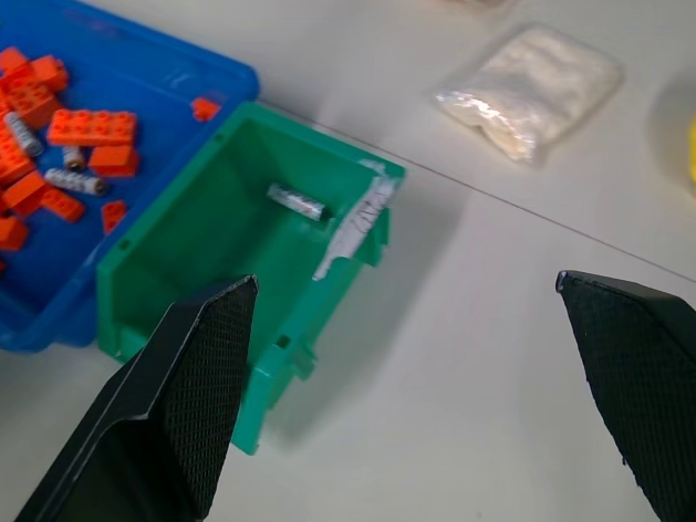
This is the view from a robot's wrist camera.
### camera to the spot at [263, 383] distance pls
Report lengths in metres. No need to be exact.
0.21 meters

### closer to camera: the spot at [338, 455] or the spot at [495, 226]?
The spot at [338, 455]

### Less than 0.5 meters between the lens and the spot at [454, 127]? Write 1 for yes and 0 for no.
1

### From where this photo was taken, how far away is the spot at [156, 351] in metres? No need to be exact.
0.07 meters

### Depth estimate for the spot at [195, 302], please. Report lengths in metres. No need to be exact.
0.08 meters

